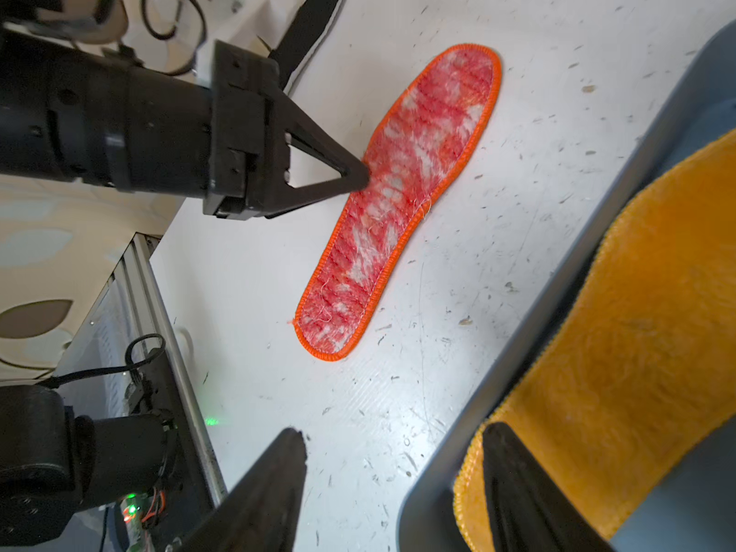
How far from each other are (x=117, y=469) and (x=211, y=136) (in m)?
0.272

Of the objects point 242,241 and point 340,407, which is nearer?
point 340,407

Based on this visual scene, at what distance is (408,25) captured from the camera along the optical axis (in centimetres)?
26.6

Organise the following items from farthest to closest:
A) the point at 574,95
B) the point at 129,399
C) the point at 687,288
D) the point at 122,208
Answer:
the point at 122,208 > the point at 129,399 > the point at 574,95 > the point at 687,288

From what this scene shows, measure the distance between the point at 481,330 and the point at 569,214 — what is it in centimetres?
7.7

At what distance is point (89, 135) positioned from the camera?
15.1 centimetres

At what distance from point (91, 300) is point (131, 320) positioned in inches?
7.11

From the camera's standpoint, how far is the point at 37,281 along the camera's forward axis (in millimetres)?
489

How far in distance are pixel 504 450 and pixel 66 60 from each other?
9.02 inches

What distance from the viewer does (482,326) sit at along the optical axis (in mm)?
177

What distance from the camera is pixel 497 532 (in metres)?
0.082

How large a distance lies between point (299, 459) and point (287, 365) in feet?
0.546

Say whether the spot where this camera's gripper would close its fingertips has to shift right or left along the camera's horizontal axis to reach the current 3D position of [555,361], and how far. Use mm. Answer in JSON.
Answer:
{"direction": "right", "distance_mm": 79}

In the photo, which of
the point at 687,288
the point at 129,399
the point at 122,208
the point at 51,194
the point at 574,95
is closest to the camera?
the point at 687,288

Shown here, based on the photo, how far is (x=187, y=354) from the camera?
0.342m

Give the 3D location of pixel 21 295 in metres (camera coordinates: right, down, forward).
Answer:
(-0.504, 0.027, 0.489)

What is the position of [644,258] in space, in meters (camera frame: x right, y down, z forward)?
(0.119, -0.007, 0.125)

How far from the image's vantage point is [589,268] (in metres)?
0.143

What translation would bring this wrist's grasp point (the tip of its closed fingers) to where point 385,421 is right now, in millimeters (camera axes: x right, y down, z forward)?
(5, 37, 102)

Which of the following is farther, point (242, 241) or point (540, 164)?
point (242, 241)

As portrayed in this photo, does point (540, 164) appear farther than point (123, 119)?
Yes

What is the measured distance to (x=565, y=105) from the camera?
177mm

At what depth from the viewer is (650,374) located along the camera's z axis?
0.385ft

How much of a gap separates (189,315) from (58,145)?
233 millimetres

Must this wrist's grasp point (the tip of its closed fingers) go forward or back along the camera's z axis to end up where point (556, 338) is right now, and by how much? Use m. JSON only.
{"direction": "forward", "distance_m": 0.043}

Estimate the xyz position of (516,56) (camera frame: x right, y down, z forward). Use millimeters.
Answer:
(102, -140, 203)

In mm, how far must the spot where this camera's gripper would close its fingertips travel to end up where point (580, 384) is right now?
93
